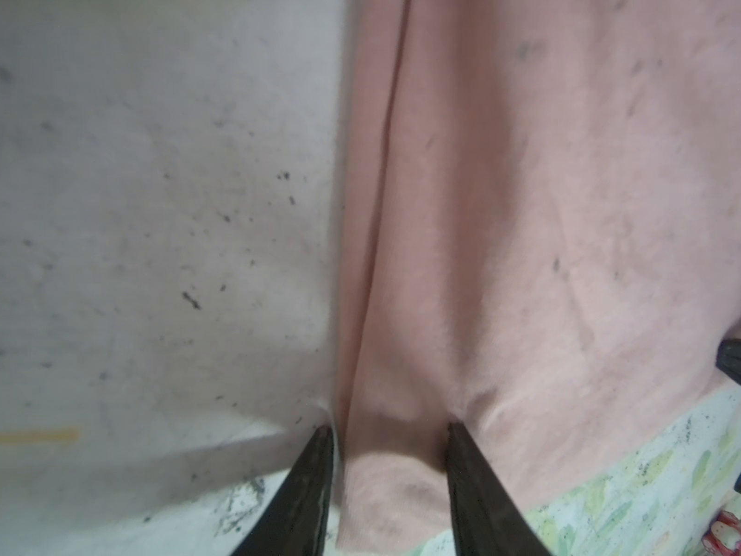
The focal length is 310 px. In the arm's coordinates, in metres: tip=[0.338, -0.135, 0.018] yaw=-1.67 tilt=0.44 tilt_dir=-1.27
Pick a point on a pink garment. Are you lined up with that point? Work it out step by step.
Pink garment: pixel (654, 99)
Where the gripper would land: (382, 435)
Offset right in the image ≈ 0.069 m
Offset up in the image ≈ 0.091 m
Image right, in the arm's axes = (cos(yaw), sin(yaw)) = (cos(-1.67), sin(-1.67)) = (-0.099, -0.995)
Image up, in the arm's axes = (-sin(yaw), cos(yaw)) = (0.995, -0.099)
Move = offset right × image right + offset up × image up = 0.069 × (-0.099, -0.995) + 0.091 × (0.995, -0.099) = (0.084, -0.078) m
New position = tip + move = (0.338, -0.135) + (0.084, -0.078) = (0.422, -0.213) m
Length of the move = √(0.084² + (-0.078)²) = 0.115 m
Lined up (within 0.02 m)? 0.115 ≥ 0.02, so no
